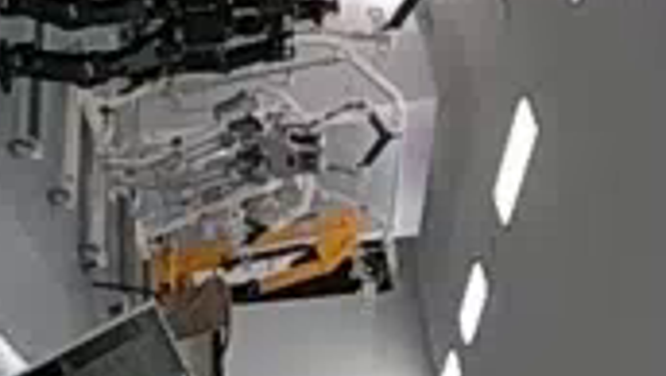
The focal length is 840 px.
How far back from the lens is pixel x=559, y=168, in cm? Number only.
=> 489.7
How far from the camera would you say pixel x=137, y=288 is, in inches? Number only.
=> 199.3
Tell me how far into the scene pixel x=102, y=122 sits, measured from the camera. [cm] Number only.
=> 462.2
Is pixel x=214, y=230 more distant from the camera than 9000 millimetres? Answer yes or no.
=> No.
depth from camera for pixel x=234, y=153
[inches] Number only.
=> 170.7
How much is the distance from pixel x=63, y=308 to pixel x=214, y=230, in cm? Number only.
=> 186.8
